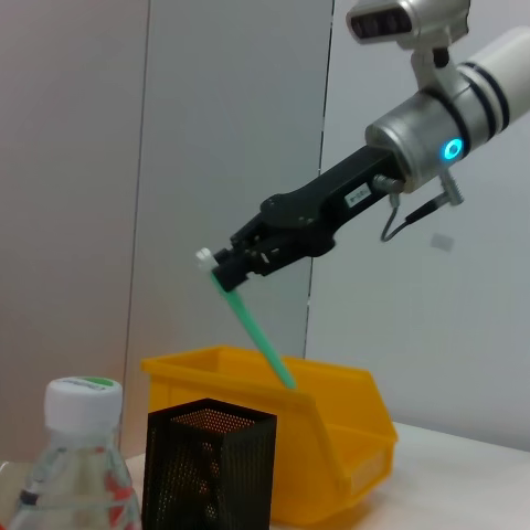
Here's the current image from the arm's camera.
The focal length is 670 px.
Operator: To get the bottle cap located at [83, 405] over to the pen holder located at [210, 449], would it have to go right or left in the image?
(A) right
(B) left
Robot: A
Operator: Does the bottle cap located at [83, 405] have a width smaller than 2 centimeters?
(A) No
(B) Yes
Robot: A
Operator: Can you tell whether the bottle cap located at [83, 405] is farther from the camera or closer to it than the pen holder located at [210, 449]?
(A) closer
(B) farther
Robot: A
